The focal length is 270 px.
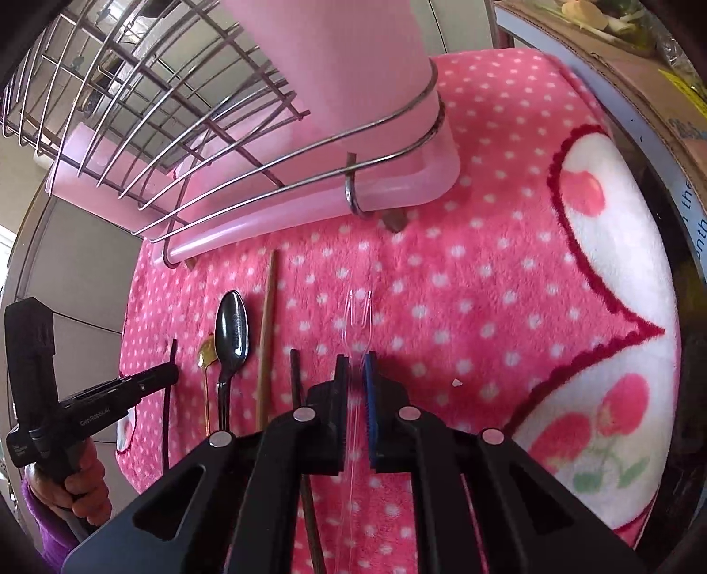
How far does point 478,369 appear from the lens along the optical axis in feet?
0.345

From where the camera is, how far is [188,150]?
0.163 metres

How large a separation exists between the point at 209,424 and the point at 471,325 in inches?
7.13

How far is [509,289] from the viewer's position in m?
0.109

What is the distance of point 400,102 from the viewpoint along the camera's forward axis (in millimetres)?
83

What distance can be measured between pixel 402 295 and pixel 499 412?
0.072 metres

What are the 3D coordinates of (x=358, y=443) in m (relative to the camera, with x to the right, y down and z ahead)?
(0.002, 0.074, 0.118)

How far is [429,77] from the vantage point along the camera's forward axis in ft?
0.257

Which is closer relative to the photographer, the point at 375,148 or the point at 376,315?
the point at 375,148

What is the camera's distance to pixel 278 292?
16.4 cm

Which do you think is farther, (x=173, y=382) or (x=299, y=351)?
(x=173, y=382)

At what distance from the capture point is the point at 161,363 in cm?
20.2

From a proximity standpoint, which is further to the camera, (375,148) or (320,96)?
(375,148)

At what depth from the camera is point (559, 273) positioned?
10.0 cm

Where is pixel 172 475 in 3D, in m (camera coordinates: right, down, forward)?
(-0.047, 0.047, 0.046)

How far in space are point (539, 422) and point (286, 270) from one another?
0.526 ft

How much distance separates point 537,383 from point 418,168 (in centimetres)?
10.6

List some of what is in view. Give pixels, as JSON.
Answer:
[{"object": "clear plastic fork", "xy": [358, 309]}, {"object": "cardboard box", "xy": [627, 75]}]
